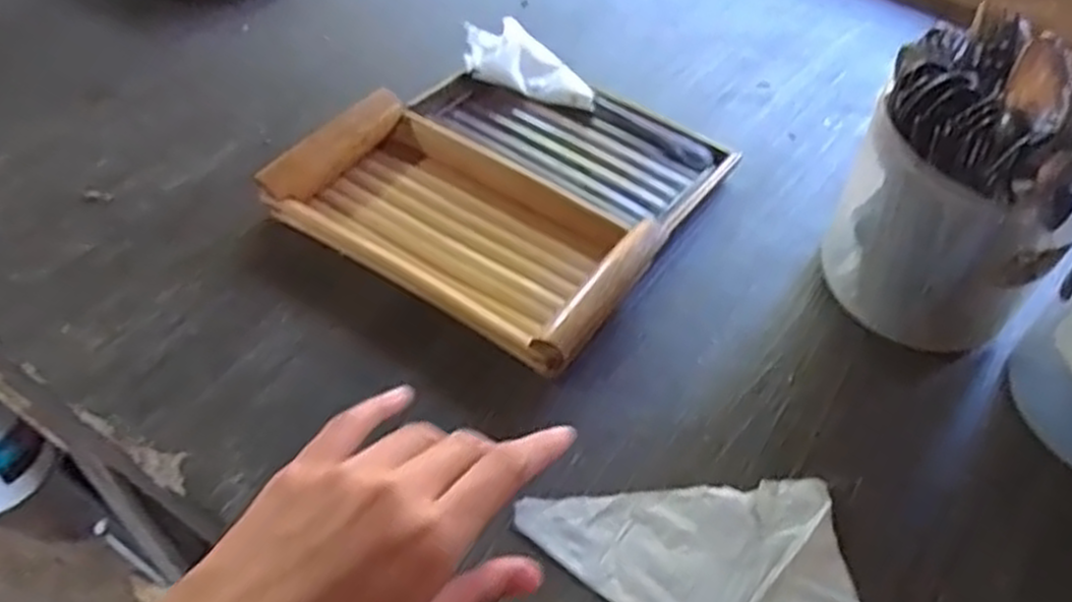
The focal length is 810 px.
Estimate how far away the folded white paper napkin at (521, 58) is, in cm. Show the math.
Endpoints: (466, 44), (594, 92)
True span ~ 11.1 cm
Span in the image = sqrt((594 - 466)**2 + (92 - 44)**2) = 137 px
Distance from the camera = focal length * true span / span in the image = 810 * 11.1 / 137 = 65.6 cm
